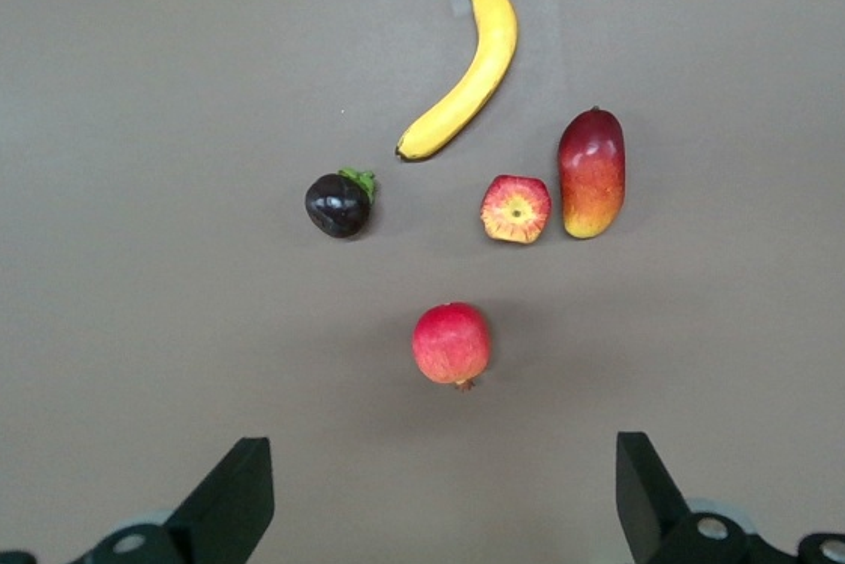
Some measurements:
From the image, the width of the apple is estimated at six centimetres.
The actual distance between the banana at (473, 73) and the apple at (515, 210) is close to fourteen centimetres.
